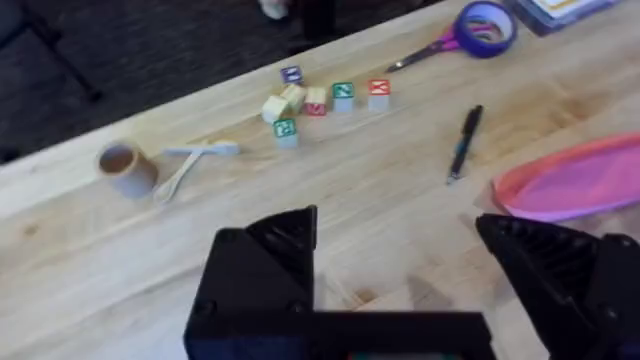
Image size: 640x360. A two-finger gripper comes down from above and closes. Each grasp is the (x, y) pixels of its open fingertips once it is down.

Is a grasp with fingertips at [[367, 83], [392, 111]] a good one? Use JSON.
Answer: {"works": true}

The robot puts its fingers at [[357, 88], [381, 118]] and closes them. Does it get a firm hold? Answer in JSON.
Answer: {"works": false, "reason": "slips"}

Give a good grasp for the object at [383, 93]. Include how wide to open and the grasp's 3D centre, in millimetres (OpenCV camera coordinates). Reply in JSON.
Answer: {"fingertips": [[360, 97], [394, 98]], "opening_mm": 51, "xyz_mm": [91, -129, 548]}

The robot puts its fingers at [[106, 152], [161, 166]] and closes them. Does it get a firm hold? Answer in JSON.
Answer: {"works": true}

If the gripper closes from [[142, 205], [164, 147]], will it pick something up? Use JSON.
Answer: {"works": false, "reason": "slips"}

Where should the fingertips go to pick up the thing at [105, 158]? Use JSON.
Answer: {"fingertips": [[106, 191], [151, 149]]}

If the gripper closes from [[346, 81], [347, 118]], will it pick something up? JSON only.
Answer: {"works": true}

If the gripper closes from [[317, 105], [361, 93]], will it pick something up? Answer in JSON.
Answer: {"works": false, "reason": "blocked"}

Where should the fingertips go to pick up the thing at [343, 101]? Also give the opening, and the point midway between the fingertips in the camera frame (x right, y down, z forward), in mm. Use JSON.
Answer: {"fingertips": [[341, 80], [348, 119]], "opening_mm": 75, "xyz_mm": [41, -128, 552]}

